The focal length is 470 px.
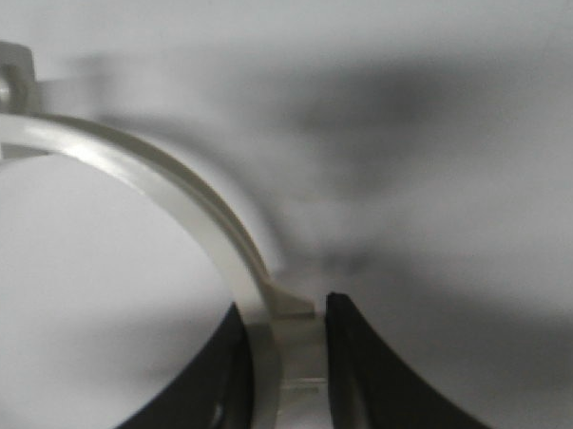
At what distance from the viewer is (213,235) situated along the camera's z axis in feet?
0.312

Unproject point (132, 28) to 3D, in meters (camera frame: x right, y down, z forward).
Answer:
(-0.042, -0.051, 0.128)

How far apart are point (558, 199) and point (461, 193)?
0.027 metres

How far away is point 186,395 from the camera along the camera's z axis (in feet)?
0.243

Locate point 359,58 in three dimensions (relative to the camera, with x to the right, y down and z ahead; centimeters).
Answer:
(2.0, -4.3, 12.9)

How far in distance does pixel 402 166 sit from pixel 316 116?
2.8 cm

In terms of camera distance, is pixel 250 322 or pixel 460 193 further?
pixel 460 193

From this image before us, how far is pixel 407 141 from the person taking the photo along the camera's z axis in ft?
0.433

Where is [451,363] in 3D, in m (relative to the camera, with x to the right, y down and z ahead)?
(0.049, 0.044, 0.142)

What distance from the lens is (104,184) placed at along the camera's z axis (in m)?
0.135

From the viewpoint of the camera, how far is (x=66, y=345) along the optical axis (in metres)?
0.143

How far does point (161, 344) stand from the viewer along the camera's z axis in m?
0.142

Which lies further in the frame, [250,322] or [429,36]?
[429,36]

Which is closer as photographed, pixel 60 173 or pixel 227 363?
pixel 227 363

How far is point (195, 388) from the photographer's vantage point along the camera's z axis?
0.076 m

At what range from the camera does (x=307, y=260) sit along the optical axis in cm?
13.7

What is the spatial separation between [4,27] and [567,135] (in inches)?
6.23

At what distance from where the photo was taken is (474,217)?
0.443ft

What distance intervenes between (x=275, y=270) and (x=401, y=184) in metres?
0.044

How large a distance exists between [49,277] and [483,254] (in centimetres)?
12.7

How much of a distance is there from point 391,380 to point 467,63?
91 millimetres
